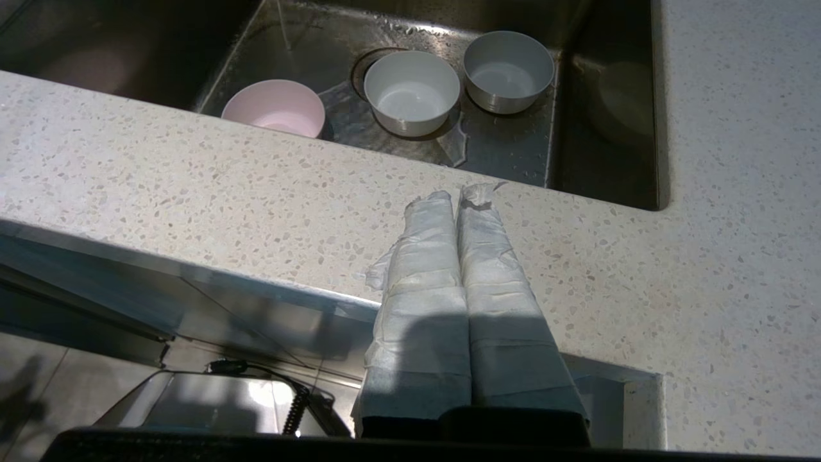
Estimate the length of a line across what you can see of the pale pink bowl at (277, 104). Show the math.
Physical span: about 11.0 cm
Edge pixels: (234, 95), (324, 114)
Span in pixels = sqrt((324 - 234)^2 + (114 - 95)^2) = 92 px
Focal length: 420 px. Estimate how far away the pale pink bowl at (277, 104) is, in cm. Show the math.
Depth = focal length * physical span / span in pixels = 420 * 11.0 / 92 = 50.2 cm
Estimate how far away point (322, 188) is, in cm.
24.3
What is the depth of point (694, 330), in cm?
21.7
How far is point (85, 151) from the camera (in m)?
0.24
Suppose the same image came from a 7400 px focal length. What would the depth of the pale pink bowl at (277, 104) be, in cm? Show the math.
Depth = focal length * physical span / span in pixels = 7400 * 11.0 / 92 = 884.8 cm
